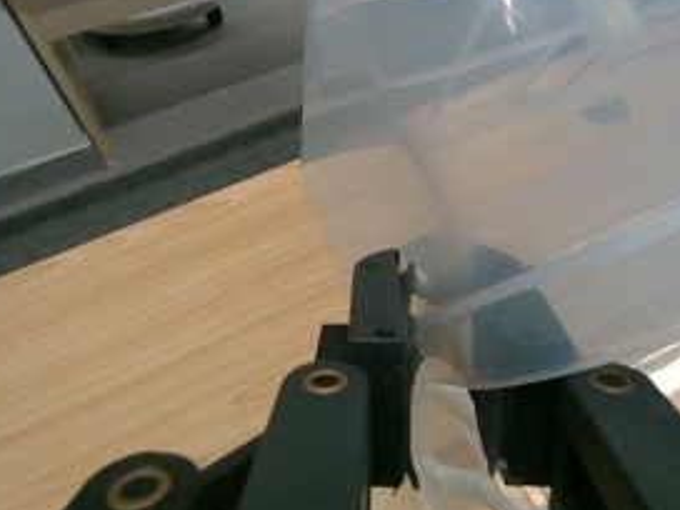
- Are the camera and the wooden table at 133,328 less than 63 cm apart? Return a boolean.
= True
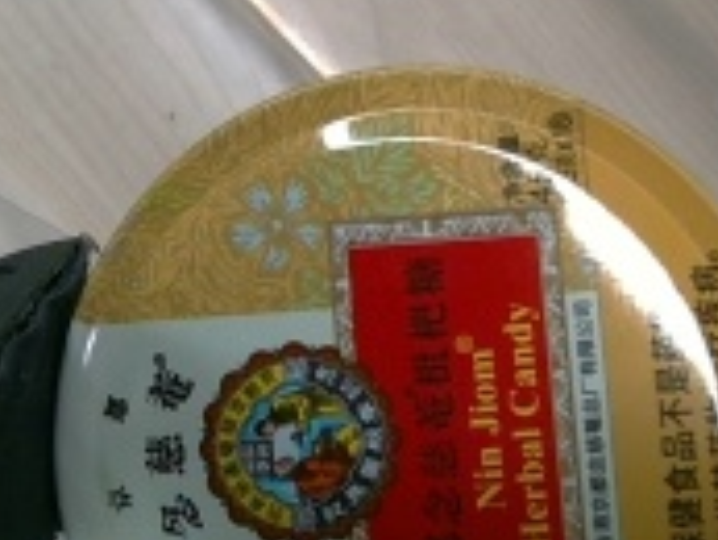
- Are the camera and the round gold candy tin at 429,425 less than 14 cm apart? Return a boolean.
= True
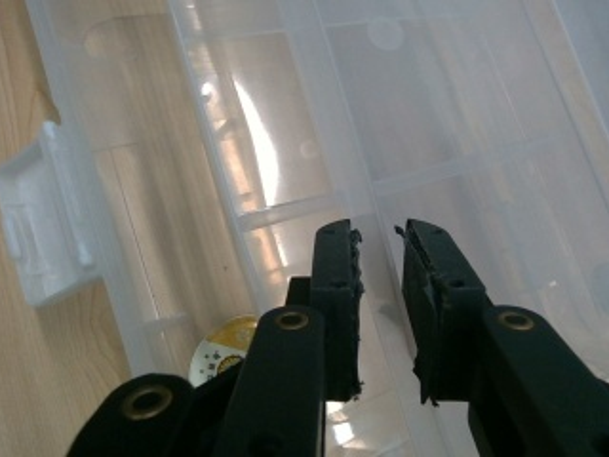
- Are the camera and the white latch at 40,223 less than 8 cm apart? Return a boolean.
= False
